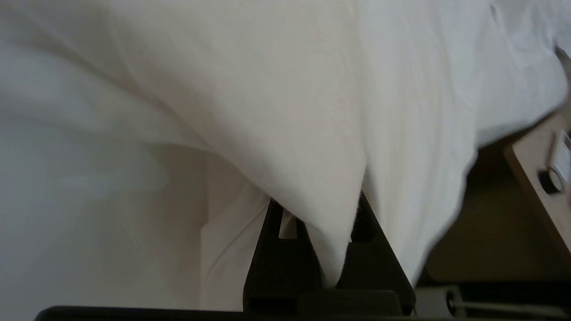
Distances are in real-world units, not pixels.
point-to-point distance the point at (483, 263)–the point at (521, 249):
109 mm.
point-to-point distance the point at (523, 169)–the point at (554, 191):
79 mm.
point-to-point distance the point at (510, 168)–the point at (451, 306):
535 mm.
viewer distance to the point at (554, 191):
576 mm.
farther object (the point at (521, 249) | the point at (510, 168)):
The point at (521, 249).
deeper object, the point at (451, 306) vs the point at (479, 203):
The point at (451, 306).
